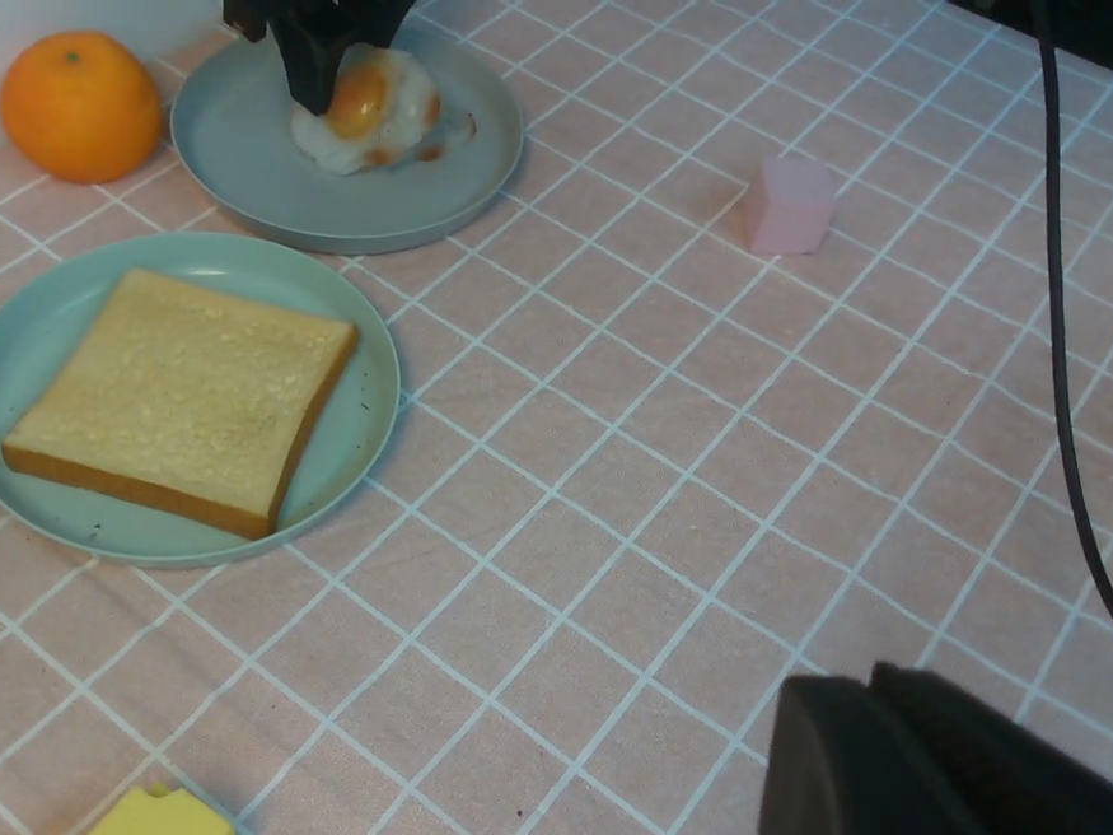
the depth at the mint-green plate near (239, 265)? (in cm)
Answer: 55.8 centimetres
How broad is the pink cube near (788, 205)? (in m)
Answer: 0.045 metres
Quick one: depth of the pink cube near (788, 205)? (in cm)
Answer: 57.1 centimetres
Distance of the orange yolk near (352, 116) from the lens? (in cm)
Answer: 59.2 centimetres
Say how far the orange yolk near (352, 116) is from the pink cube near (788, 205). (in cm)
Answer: 22.4 centimetres
